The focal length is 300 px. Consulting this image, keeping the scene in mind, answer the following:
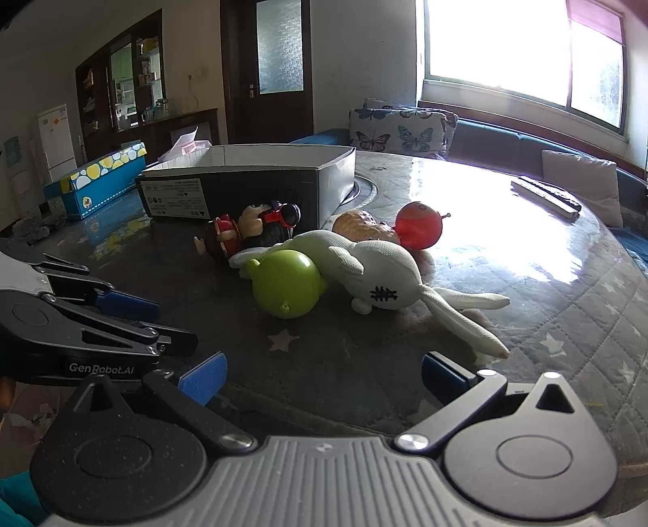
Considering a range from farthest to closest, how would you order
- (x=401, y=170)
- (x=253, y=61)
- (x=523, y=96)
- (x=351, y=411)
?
(x=253, y=61) > (x=523, y=96) > (x=401, y=170) > (x=351, y=411)

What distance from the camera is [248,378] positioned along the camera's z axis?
0.617 ft

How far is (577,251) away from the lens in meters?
0.318

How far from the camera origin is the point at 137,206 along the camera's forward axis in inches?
18.50

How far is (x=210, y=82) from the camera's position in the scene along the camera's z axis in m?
2.227

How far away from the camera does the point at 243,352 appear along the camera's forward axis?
20.6cm

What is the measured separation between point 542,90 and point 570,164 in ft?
3.831

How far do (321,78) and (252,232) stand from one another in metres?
2.205

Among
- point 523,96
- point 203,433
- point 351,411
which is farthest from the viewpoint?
point 523,96

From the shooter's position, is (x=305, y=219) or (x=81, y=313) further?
(x=305, y=219)

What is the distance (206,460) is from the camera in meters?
0.049

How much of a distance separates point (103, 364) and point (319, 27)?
8.108ft

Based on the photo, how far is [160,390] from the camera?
7.1cm

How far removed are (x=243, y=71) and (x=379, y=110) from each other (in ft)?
5.215

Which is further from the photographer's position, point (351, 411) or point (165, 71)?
point (165, 71)

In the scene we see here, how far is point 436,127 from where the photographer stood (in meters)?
1.510

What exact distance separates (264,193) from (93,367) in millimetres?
269

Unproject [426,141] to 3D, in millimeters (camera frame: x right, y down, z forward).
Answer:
(600, -806, 1554)

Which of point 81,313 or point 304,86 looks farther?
point 304,86

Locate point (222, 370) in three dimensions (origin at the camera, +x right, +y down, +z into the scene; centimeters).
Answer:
(-4.3, 3.9, 12.1)

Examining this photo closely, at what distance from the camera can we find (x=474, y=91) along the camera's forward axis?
194.3cm

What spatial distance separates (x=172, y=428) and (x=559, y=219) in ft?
1.918

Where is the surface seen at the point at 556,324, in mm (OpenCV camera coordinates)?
(213, 41, 212)
